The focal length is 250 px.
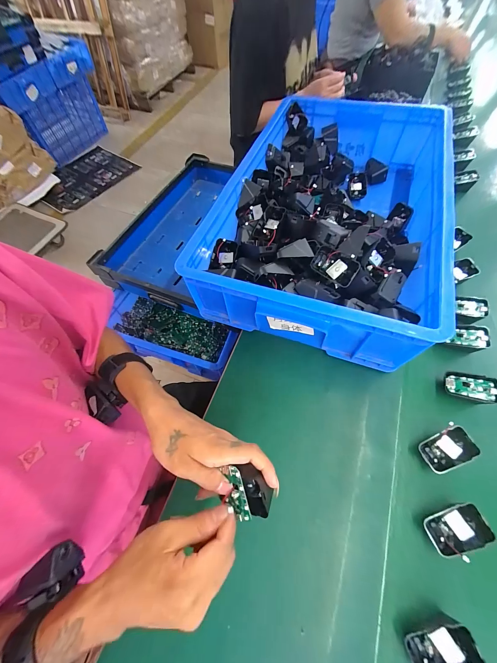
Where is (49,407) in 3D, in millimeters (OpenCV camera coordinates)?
(-198, 75, 245)

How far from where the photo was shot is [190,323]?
774mm

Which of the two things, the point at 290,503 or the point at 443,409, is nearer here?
the point at 290,503

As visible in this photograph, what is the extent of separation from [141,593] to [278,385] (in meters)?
0.299

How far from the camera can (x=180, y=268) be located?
38.0 centimetres

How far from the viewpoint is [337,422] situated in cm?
39.7

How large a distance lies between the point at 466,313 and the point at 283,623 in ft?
1.839

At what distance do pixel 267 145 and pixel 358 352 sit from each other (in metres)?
0.515

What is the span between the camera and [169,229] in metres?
0.881

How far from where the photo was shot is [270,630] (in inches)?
11.56

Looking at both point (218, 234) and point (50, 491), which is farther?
point (218, 234)

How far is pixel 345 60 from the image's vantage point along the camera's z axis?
4.358 ft

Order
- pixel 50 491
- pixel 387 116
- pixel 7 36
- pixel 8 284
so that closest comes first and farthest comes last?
pixel 8 284 → pixel 50 491 → pixel 387 116 → pixel 7 36

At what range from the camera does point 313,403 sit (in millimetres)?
417

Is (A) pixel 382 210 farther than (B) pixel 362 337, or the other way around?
(A) pixel 382 210

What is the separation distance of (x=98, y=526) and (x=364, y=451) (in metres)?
0.404

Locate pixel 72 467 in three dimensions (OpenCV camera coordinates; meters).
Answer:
(-0.206, 0.160, 0.289)

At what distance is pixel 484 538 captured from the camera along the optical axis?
30.6 centimetres

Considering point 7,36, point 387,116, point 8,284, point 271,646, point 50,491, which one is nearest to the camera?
point 8,284

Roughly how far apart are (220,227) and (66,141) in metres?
2.536

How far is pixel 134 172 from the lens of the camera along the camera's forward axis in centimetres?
199.1

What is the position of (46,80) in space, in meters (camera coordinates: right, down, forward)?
(-1.396, -1.732, 1.695)

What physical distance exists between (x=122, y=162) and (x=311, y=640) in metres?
2.728
